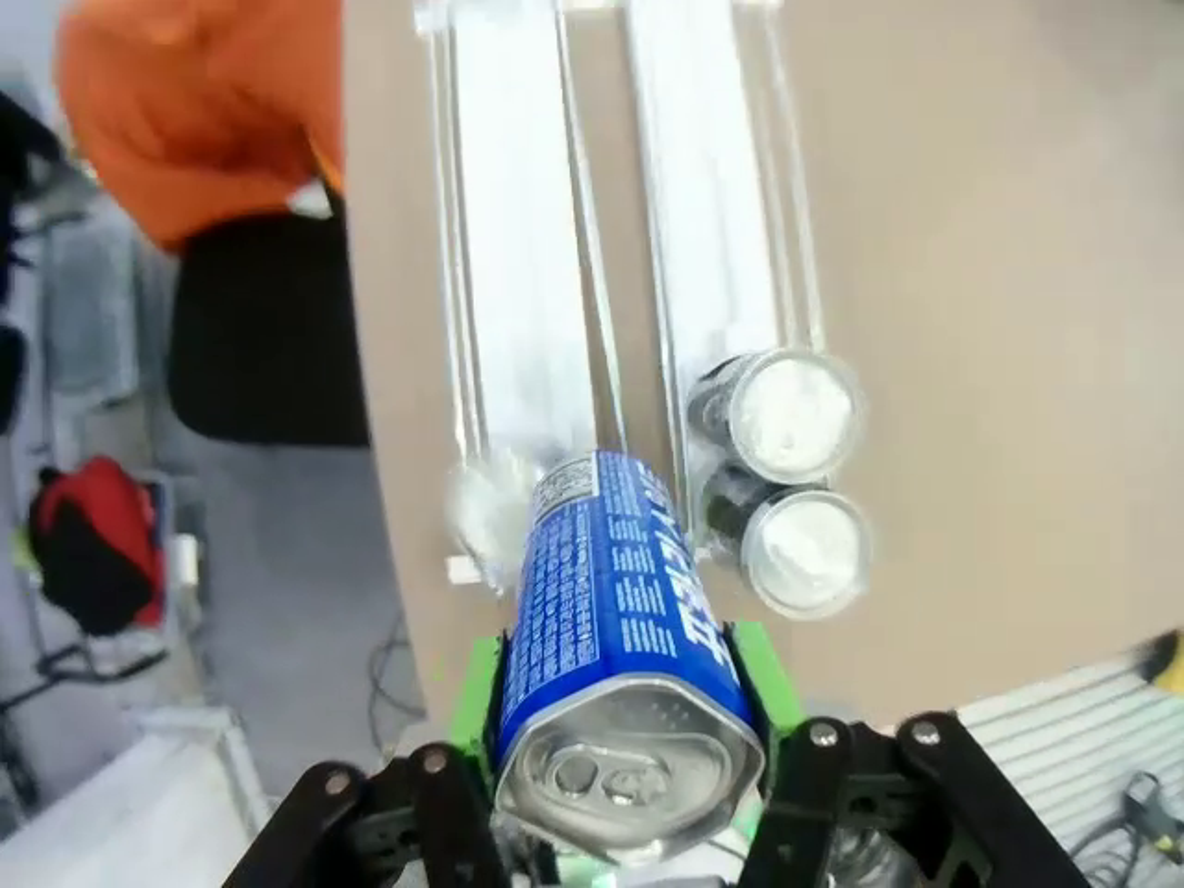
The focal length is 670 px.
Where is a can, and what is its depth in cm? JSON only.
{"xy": [783, 407], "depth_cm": 26.0}
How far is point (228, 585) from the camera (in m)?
1.364
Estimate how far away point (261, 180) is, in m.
0.800
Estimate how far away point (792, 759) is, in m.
0.100
